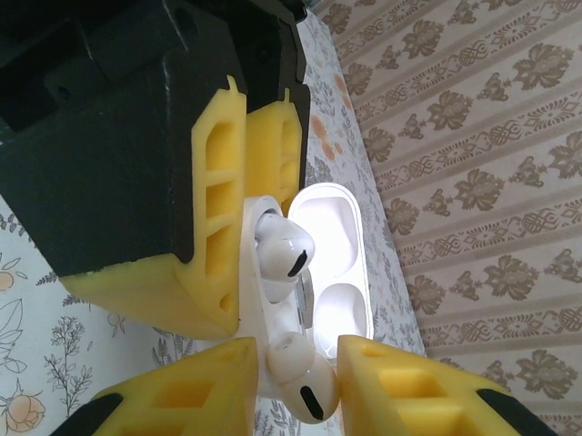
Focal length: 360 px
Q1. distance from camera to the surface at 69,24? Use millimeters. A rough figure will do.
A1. Around 64 millimeters

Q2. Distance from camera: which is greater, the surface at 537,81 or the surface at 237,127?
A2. The surface at 537,81

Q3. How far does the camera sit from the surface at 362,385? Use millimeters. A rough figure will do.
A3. Around 66 millimeters

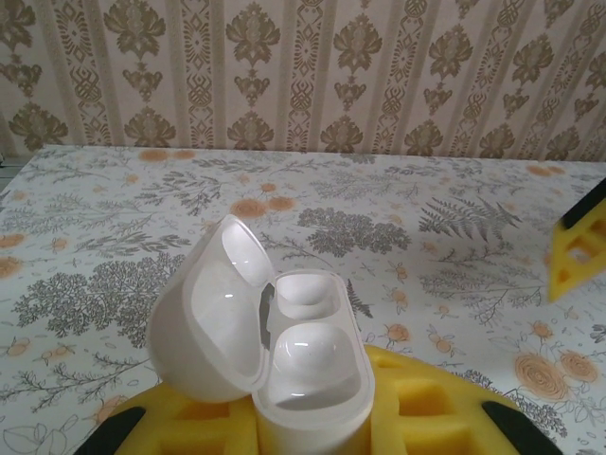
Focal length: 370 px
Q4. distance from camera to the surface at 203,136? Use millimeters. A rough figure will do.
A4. Around 542 millimeters

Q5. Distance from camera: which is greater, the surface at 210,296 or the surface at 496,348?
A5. The surface at 496,348

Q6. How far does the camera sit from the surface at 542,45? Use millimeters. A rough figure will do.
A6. Around 549 millimeters

